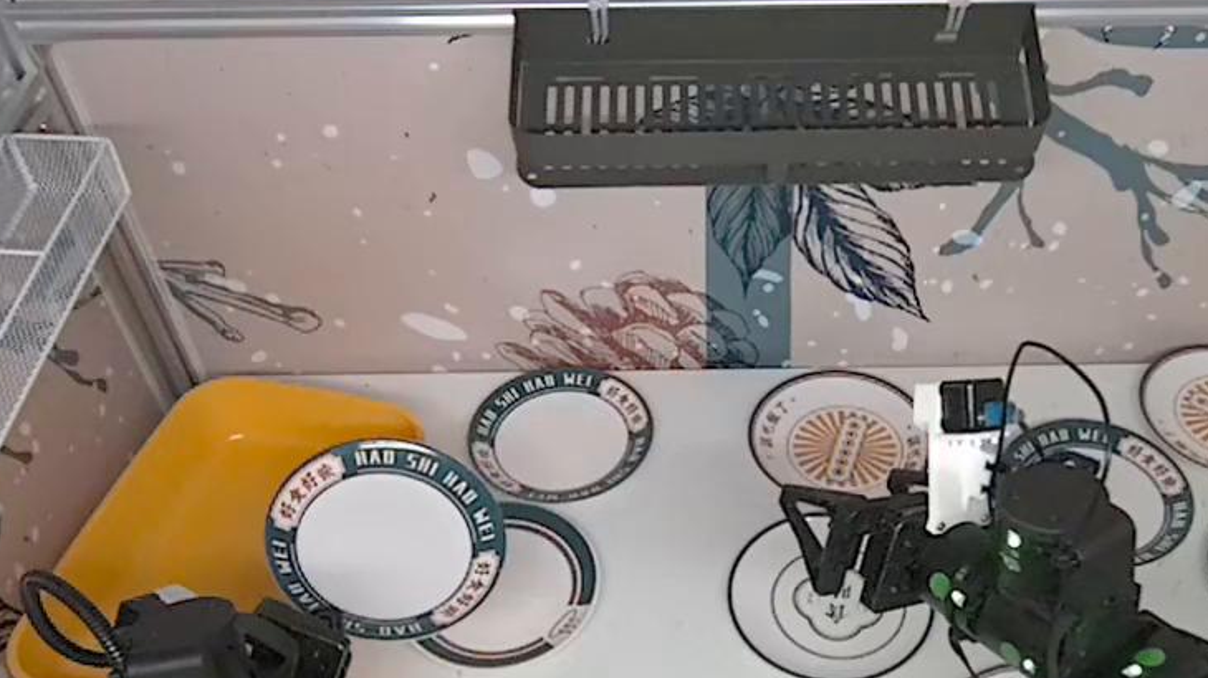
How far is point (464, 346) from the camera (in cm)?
124.2
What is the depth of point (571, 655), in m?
1.013
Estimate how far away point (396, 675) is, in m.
1.015
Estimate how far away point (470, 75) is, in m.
1.018
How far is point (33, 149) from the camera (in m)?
0.918
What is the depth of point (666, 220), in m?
1.139
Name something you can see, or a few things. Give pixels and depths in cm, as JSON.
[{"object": "horizontal aluminium frame bar", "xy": [42, 7], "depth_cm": 94.2}, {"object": "black hanging basket", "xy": [786, 95], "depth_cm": 107.0}]
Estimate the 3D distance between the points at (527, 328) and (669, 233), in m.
0.188
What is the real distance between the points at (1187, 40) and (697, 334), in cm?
51.6
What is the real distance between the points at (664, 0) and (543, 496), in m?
0.444
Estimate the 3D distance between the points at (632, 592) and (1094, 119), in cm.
58.2
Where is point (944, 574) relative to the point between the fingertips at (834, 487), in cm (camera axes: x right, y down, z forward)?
5.2, 5.1, -10.3
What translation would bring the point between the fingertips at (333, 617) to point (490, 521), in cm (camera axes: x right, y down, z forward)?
10.1, -6.8, 7.7
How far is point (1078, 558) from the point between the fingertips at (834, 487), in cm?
23.4
